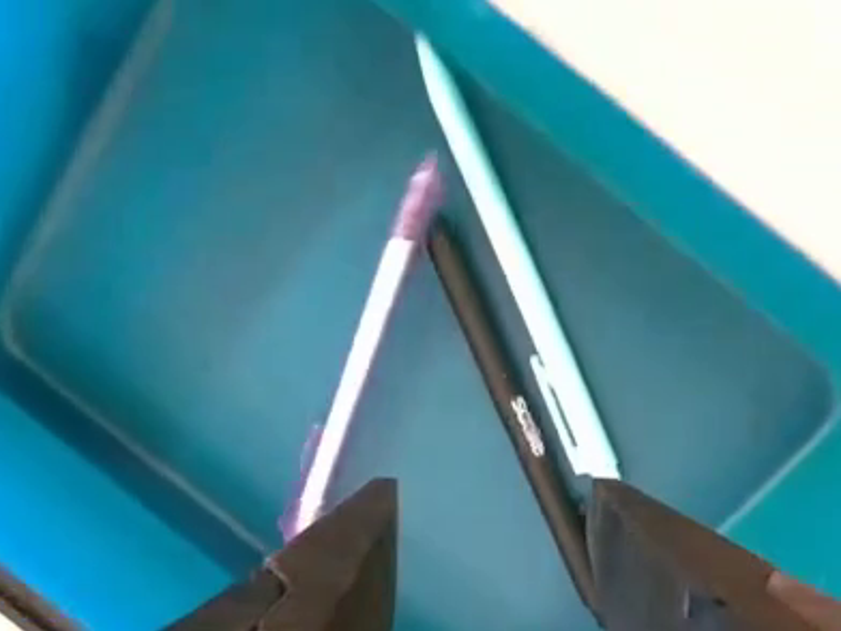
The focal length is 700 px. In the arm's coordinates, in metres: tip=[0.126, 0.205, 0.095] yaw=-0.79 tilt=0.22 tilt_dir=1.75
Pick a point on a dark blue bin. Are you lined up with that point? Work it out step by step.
Dark blue bin: pixel (74, 237)
Where the gripper would land: (540, 378)
Offset right in the image ≈ -0.156 m
Offset up in the image ≈ 0.043 m
Image right, in the arm's axes = (cos(yaw), sin(yaw)) = (cos(-0.79), sin(-0.79)) = (0.704, -0.710)
Image up, in the arm's axes = (-sin(yaw), cos(yaw)) = (0.710, 0.704)
Move = offset right · image right + offset up · image up = -0.156 · (0.704, -0.710) + 0.043 · (0.710, 0.704) = (-0.079, 0.141) m
Goal = tip + move = (0.126, 0.205) + (-0.079, 0.141) = (0.047, 0.346) m
Length of the move = √((-0.079)² + 0.141²) = 0.162 m
Lined up (within 0.02 m)? 0.162 ≥ 0.02, so no
